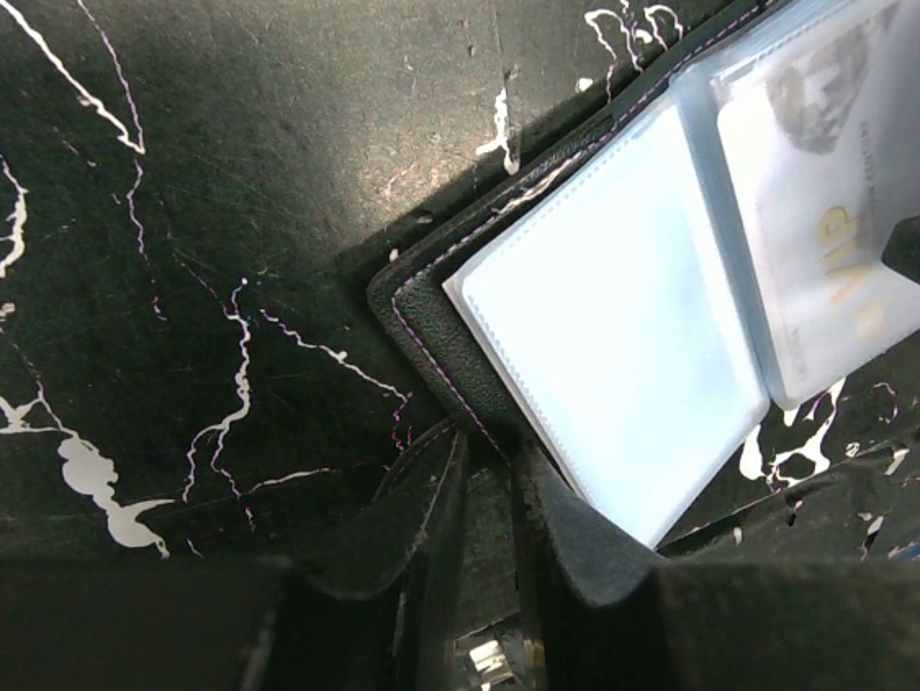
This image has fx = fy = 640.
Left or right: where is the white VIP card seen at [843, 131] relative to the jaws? right
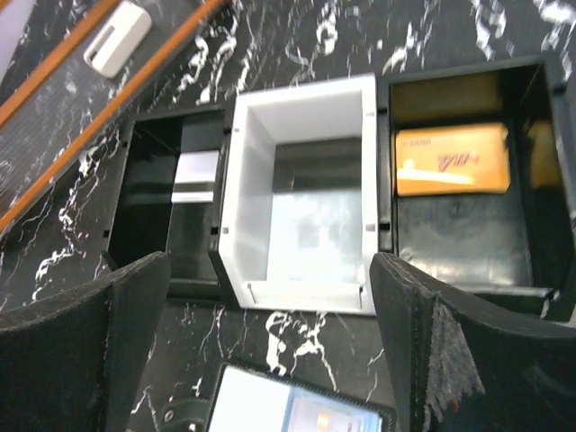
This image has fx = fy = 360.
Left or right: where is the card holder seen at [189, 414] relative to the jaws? left
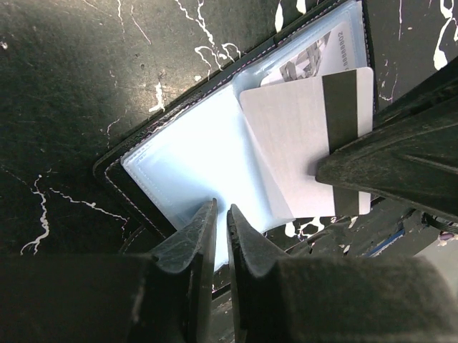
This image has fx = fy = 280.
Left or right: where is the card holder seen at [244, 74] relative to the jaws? right
